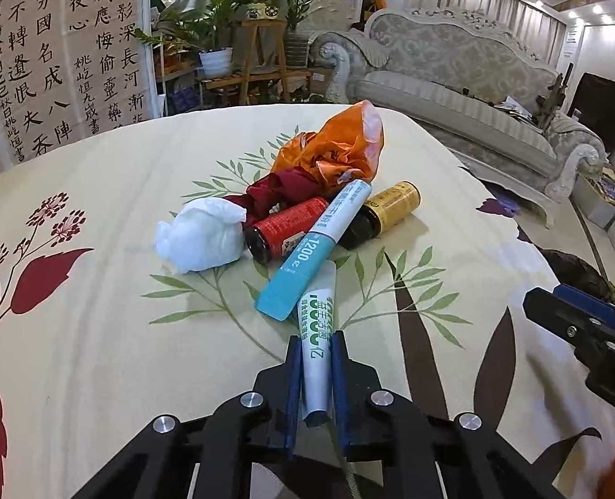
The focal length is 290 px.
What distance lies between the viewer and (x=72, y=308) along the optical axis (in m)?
0.130

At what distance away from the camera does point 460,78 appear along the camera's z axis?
1583 millimetres

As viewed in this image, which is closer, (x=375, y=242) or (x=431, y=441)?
(x=431, y=441)

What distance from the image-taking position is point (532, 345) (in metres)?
0.131

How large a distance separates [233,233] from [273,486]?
12.4 centimetres

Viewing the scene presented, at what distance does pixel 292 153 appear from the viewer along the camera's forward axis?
20.5 cm

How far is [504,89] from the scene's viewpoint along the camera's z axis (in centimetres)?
146.0

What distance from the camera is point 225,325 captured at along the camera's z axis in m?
0.135

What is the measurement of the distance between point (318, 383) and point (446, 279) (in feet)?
0.365

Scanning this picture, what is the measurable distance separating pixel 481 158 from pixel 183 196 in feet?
5.472

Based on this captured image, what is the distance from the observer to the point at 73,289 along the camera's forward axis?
13.9cm

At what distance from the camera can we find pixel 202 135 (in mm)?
294

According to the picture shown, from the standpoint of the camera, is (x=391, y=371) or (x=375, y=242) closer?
(x=391, y=371)

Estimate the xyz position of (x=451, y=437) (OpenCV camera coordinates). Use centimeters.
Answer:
(3.9, 5.0, 5.8)

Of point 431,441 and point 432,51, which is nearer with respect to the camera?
point 431,441

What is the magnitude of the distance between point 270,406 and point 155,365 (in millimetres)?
74

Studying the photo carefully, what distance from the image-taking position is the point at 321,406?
93 millimetres

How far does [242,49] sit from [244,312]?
1.403 metres

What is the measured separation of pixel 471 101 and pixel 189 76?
1526 mm

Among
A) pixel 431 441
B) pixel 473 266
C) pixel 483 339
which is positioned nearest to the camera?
pixel 431 441

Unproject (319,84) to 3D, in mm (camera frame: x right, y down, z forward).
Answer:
(68, -1050, 1599)

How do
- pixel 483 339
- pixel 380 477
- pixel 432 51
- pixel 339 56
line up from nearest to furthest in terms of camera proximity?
pixel 380 477 → pixel 483 339 → pixel 339 56 → pixel 432 51

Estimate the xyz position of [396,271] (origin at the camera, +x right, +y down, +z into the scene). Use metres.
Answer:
(0.054, 0.013, 0.167)
